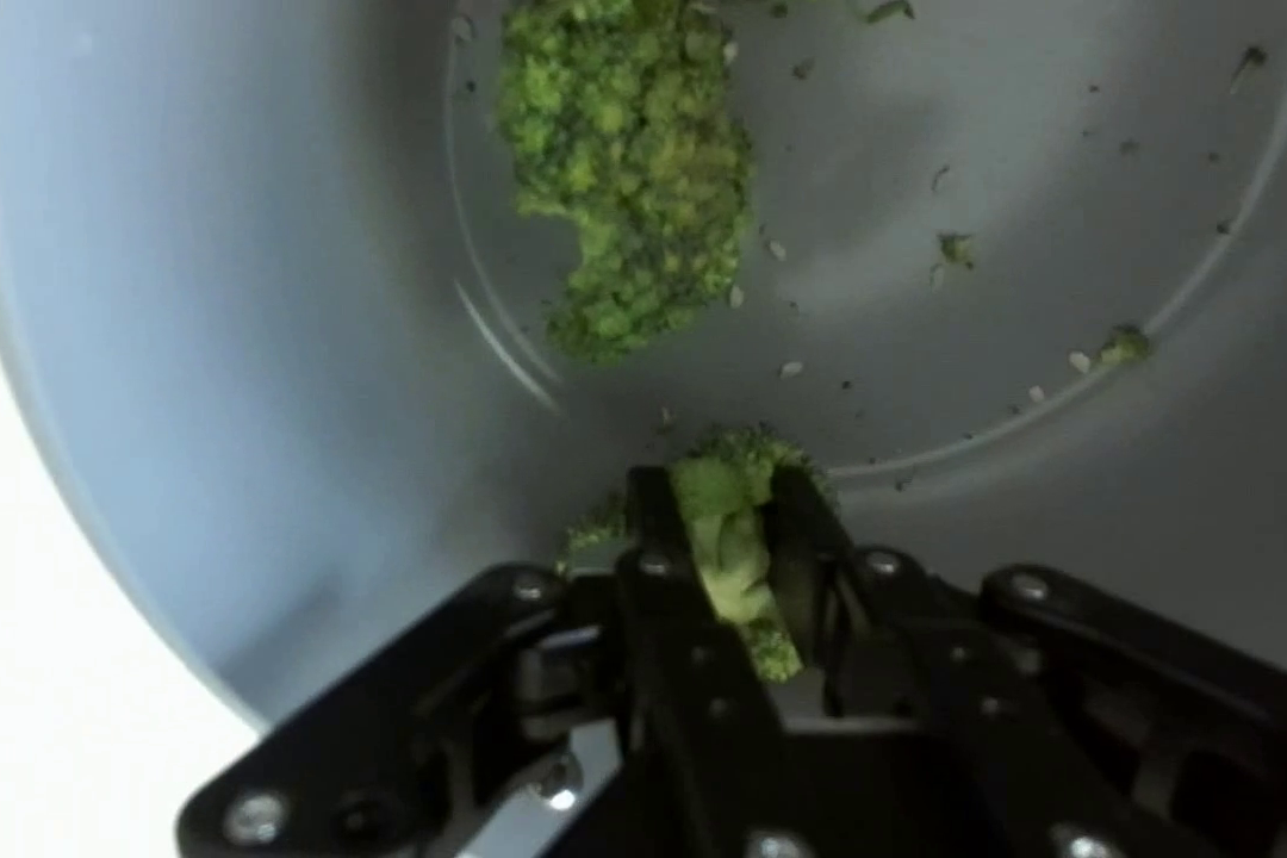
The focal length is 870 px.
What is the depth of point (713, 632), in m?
0.10
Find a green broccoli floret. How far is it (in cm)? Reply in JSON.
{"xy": [626, 138], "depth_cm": 13.9}
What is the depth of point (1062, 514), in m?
0.20
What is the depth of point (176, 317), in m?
0.11
